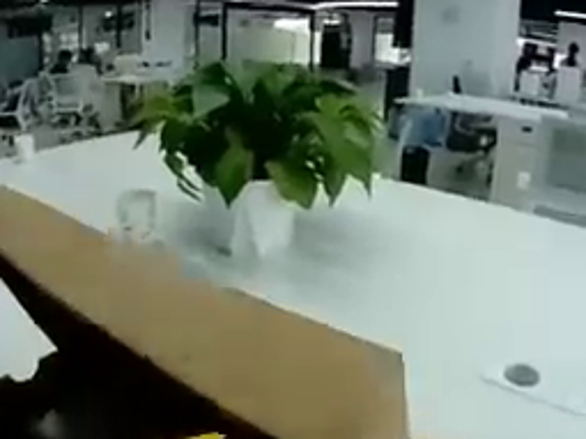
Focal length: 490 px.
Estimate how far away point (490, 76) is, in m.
4.898
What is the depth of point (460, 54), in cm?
499.8
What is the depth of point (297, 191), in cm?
66.9
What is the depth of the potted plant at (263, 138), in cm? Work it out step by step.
Physical size ≈ 24.0 cm
Edge pixels: (216, 65), (308, 208)
Apparent size = sqrt((308 - 216)^2 + (208 - 65)^2) = 170 px
Distance = focal length * physical size / apparent size = 490 * 24.0 / 170 = 69.2 cm
